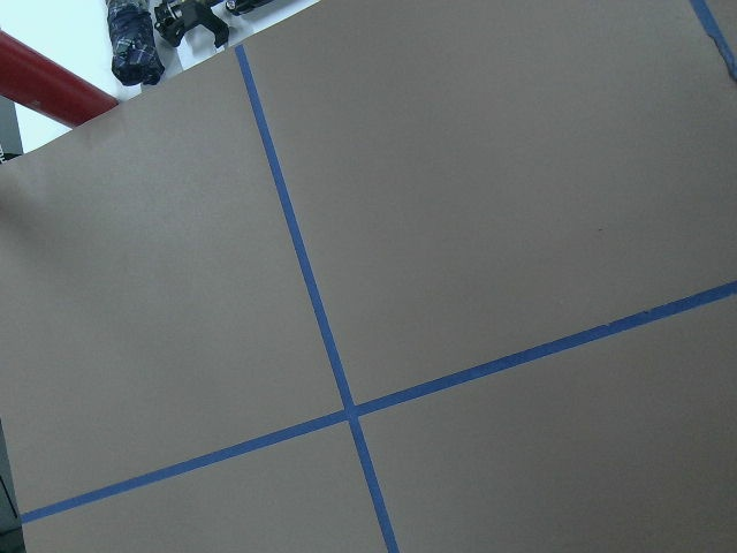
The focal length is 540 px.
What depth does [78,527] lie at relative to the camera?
0.553 metres

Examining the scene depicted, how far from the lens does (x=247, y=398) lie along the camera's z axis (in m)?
0.517

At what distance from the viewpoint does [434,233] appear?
483 mm

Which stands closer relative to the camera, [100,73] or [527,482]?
[527,482]

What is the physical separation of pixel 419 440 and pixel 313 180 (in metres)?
0.262

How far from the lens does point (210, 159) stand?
0.555 meters

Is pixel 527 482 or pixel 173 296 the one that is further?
pixel 173 296

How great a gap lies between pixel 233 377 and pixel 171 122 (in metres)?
0.280

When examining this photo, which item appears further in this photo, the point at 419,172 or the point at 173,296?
the point at 173,296

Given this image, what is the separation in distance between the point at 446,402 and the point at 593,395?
12.0cm

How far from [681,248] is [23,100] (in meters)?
0.676

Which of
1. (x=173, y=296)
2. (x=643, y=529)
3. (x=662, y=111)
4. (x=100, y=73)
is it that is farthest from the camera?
(x=100, y=73)

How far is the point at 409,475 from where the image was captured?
467mm

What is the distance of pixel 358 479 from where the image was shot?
1.571ft

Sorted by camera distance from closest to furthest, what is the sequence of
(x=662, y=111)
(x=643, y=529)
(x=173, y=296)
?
(x=643, y=529) → (x=662, y=111) → (x=173, y=296)

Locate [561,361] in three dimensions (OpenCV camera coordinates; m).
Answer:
(0.159, 0.068, 0.444)

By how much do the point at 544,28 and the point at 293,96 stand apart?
243 mm

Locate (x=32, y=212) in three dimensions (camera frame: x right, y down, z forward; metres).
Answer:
(-0.385, -0.077, 0.612)

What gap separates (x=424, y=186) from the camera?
491mm

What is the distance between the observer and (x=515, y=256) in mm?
462

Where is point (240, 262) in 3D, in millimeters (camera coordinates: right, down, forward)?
(-128, -17, 534)

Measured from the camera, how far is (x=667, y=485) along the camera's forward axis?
0.413m

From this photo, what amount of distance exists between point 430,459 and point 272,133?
346mm
